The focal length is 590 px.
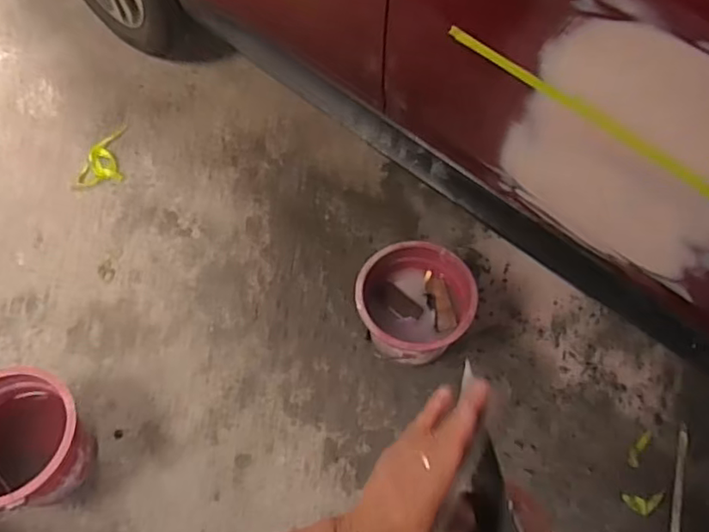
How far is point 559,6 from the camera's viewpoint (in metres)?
0.803

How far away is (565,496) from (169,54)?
166.2 cm

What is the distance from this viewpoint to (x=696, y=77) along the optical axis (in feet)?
2.593

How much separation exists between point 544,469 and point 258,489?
2.152ft

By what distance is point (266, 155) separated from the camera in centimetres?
177.5

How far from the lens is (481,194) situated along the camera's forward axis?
129.6 centimetres

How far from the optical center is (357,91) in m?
1.309

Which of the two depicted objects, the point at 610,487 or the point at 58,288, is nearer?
the point at 610,487

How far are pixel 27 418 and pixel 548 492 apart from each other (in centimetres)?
112.4

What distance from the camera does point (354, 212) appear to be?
5.553ft

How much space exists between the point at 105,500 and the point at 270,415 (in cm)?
39.3

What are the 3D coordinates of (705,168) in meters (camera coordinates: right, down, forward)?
(0.512, -0.143, 0.839)

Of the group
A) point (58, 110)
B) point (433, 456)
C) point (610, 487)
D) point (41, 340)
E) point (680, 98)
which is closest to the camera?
point (433, 456)

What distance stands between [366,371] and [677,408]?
754 mm

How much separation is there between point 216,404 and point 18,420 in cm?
40.9

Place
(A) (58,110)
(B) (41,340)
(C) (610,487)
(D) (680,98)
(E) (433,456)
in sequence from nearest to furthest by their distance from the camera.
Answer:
(E) (433,456) < (D) (680,98) < (C) (610,487) < (B) (41,340) < (A) (58,110)

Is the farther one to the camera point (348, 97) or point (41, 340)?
point (41, 340)

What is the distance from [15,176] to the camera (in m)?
1.736

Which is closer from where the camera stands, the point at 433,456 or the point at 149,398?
the point at 433,456

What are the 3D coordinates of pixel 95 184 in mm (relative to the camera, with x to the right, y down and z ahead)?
(-748, -238, 1725)

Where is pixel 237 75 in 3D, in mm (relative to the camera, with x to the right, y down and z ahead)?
(-378, -622, 1920)

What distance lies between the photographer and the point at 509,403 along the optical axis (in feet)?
4.641

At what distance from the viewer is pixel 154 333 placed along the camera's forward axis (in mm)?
1505
